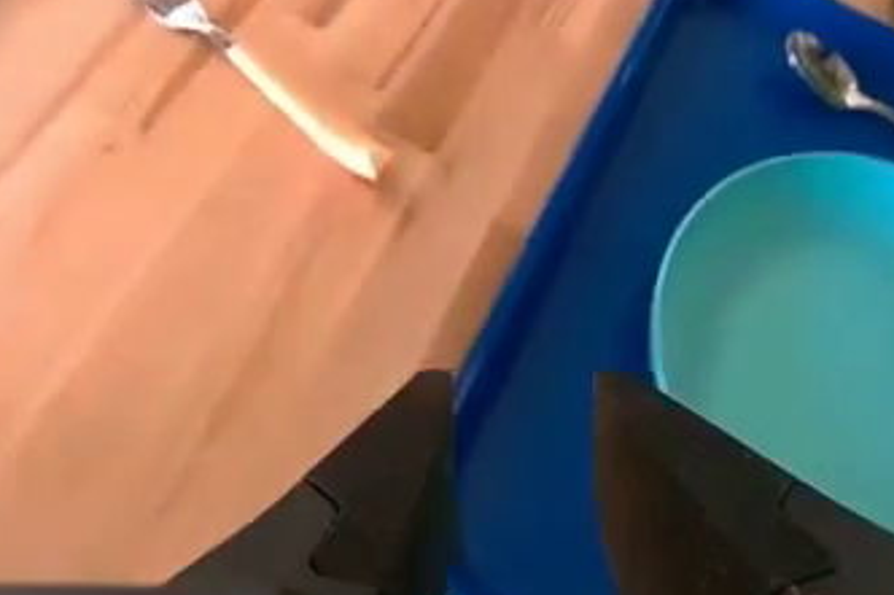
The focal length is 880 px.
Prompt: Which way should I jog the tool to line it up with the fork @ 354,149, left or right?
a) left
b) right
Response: a

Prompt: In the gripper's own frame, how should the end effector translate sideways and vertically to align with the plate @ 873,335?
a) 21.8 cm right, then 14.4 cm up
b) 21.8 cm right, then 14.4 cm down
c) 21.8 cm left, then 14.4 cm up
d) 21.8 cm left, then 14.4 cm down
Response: b

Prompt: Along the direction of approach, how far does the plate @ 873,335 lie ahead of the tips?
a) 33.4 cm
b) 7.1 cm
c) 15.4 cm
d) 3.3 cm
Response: a

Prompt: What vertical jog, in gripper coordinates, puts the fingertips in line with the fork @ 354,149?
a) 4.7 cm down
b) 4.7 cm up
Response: a

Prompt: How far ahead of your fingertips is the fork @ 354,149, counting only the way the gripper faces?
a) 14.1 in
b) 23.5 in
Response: a

